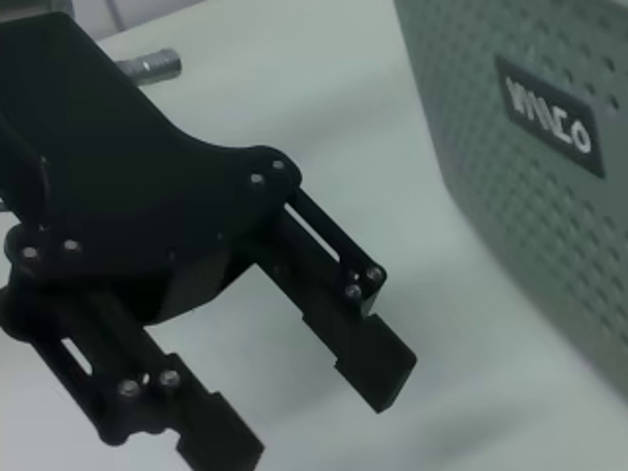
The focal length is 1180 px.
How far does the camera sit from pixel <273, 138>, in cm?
Approximately 57.2 cm
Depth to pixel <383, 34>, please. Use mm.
Approximately 638 mm
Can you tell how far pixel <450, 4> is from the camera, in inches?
Approximately 14.0 in
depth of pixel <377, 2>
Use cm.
Approximately 67.5 cm
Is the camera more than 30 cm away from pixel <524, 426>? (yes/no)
Yes
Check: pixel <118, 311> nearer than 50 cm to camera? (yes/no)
Yes
